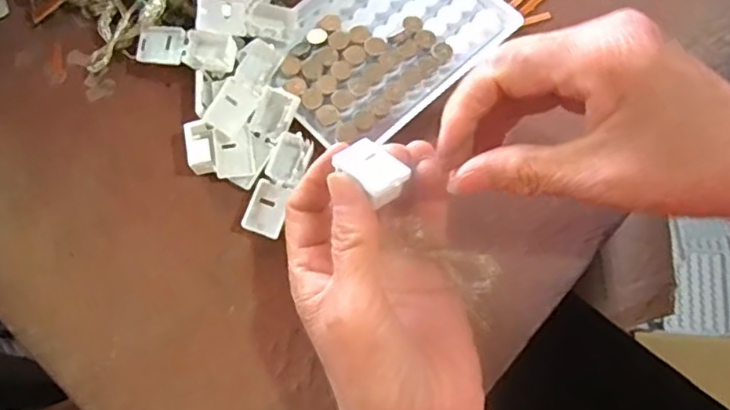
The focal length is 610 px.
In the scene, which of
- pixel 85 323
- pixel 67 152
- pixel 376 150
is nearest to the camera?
pixel 376 150

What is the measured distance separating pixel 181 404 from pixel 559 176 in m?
0.193

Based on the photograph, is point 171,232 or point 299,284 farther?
point 171,232

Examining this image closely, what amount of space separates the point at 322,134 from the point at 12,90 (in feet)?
0.605

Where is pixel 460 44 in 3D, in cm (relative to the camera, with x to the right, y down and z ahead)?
(5.0, -8.8, 34.8)

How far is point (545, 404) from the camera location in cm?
54.8

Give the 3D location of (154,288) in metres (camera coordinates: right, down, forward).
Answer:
(-0.107, 0.042, 0.296)

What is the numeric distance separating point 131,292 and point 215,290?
4.3 centimetres

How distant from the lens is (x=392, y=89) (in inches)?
12.91

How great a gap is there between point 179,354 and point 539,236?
7.27 inches

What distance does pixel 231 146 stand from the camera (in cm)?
31.6

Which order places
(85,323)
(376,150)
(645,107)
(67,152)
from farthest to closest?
1. (67,152)
2. (85,323)
3. (376,150)
4. (645,107)

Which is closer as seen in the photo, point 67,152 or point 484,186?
point 484,186

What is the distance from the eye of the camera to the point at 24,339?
0.284 meters

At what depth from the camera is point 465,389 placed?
0.256 metres

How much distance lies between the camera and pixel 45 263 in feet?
0.959

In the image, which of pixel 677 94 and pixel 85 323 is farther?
pixel 85 323

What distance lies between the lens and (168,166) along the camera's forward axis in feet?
1.049

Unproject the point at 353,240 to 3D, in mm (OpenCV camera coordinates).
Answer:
(-6, 14, 242)

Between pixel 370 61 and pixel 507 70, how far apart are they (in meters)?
0.116

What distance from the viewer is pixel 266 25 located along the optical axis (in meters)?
0.334

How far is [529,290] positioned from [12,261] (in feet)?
0.850

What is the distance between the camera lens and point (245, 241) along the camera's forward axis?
30.5 cm
